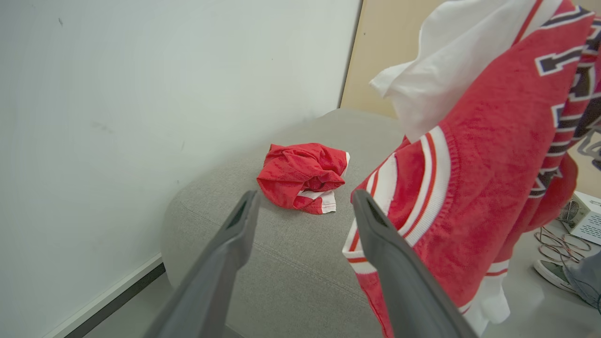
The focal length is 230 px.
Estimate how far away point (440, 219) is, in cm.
14.3
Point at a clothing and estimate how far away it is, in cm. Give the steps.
Position in the image: (299, 179)
Endpoints: (263, 167), (342, 184)
Size in pixels = √((342 - 263)² + (184 - 167)²) = 81 px
Actual size ≈ 14.5 cm
Distance = focal length · actual size / size in pixels = 230 · 14.5 / 81 = 41.2 cm
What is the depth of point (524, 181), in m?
0.133
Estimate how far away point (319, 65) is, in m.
1.113
